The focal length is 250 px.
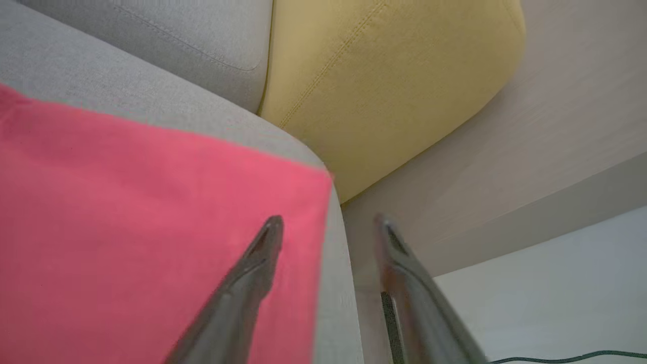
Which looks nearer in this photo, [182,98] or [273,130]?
[182,98]

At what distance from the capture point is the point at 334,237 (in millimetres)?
320

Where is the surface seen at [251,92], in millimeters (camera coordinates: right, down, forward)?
(-131, -198, 448)

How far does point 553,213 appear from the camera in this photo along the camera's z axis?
411 mm

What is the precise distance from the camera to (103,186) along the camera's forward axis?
0.553ft

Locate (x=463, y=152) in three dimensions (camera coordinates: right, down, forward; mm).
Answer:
(266, -95, 470)

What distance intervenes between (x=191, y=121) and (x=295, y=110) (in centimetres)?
21.0

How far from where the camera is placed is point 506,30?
34.0 cm

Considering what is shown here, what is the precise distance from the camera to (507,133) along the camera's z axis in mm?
420

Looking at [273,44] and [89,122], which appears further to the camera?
[273,44]

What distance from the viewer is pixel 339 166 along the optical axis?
0.52 metres

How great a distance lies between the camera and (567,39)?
1.242ft

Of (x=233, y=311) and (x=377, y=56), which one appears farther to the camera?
(x=377, y=56)

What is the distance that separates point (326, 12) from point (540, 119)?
37.7cm

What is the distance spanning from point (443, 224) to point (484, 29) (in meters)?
0.31

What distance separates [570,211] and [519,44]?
0.29 metres

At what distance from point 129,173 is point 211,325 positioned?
0.579 feet

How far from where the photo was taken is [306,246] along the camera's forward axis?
262mm

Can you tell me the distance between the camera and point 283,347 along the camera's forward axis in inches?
8.19

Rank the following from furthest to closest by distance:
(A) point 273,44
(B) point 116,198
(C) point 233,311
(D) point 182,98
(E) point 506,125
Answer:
(A) point 273,44, (E) point 506,125, (D) point 182,98, (B) point 116,198, (C) point 233,311

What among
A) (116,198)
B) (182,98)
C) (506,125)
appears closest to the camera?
(116,198)

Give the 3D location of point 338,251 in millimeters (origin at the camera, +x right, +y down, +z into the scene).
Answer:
(19, 62, 316)

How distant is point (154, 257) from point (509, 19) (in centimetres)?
50.4
